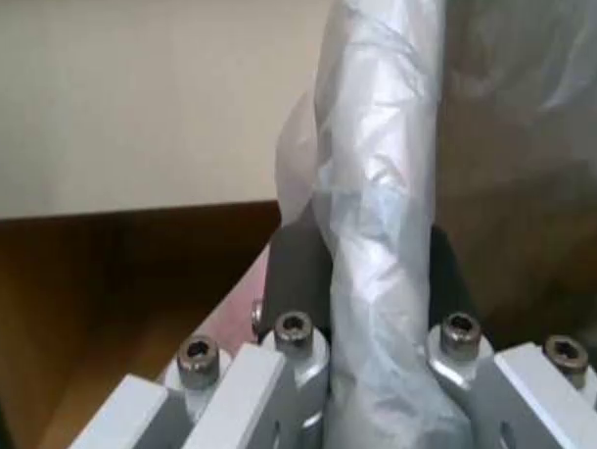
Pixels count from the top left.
Prompt: Need to know if point <60, 260> is further from the camera than point <142, 94>. Reply YES or NO.
Response: YES.

Prompt: Does point <181, 122> or point <12, 296> sit farther from the camera?
Response: Point <12, 296>.

Prompt: Figure out the depth difference between point <162, 251> and the closer point <102, 27>
Response: 40.9 centimetres.

Prompt: How far is point <12, 296> to point <60, 260>?
Response: 8.8 centimetres.

Prompt: what's the real distance point <181, 122> to point <142, 94>
Response: 3.0 centimetres.

Prompt: What's the z-distance of point <9, 311> from the camera?
Response: 45.8 centimetres.

